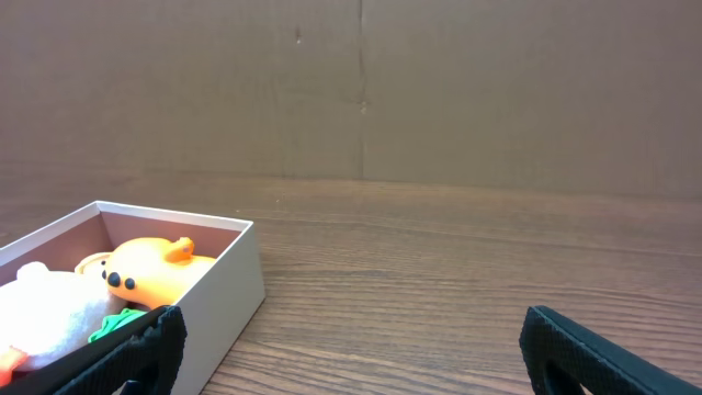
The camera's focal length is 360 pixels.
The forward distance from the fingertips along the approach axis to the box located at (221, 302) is fifteen centimetres.
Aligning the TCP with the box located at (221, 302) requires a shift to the left.
